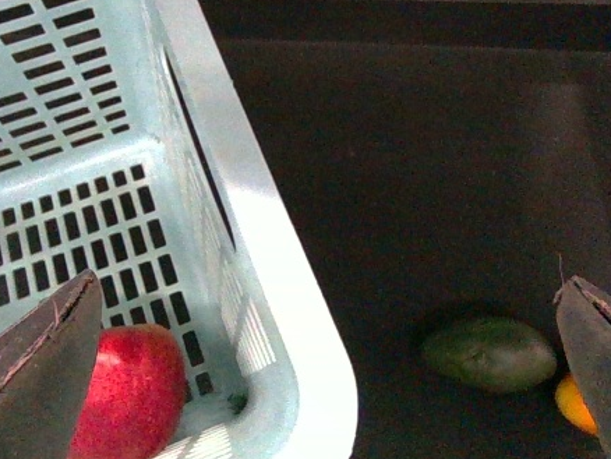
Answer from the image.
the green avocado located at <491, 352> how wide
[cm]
Somewhere near 5.8 cm.

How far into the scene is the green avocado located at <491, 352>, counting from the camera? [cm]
42.6 cm.

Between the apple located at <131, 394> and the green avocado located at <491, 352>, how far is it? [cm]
Just about 28.1 cm.

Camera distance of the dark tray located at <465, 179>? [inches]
23.1 in.

